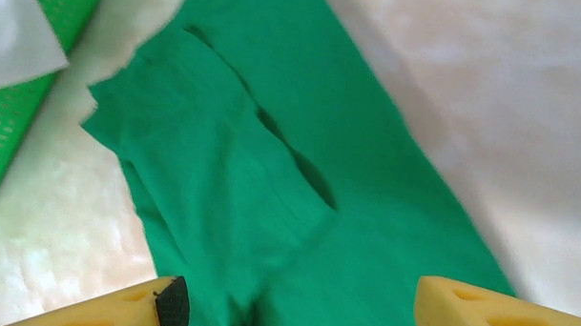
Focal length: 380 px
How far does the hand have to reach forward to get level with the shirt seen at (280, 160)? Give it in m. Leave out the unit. 0.116
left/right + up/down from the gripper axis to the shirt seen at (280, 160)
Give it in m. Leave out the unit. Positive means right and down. [-0.010, 0.021]
